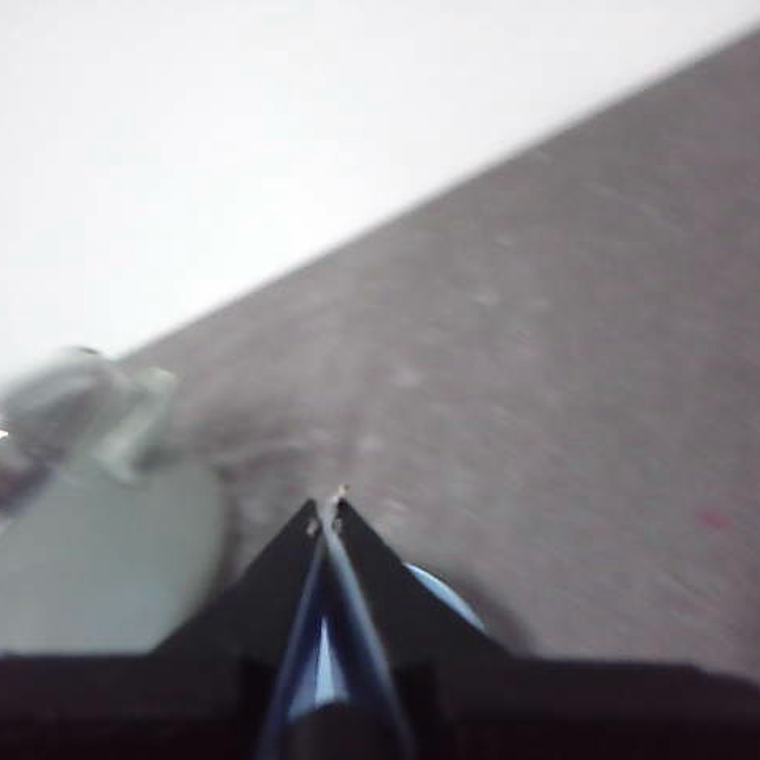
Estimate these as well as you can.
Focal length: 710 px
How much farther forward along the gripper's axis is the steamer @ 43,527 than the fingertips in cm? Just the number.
17.3
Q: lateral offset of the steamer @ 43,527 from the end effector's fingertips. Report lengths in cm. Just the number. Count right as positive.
-13.1
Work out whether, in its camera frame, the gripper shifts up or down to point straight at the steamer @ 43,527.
down
